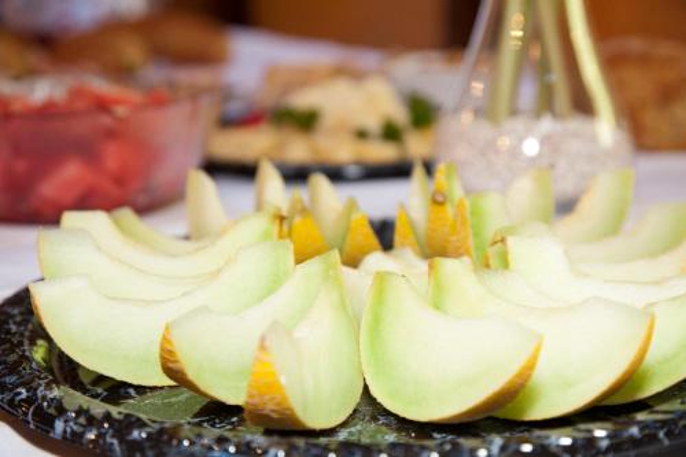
[request] I want to know how far the green herb garnish at (x=295, y=118) is from the camera. Round it.
[reply] 1.8 m
[request] How far from the honeydew melon slice at (x=144, y=321) is the green herb garnish at (x=295, y=118)? Round it.
[reply] 0.8 m
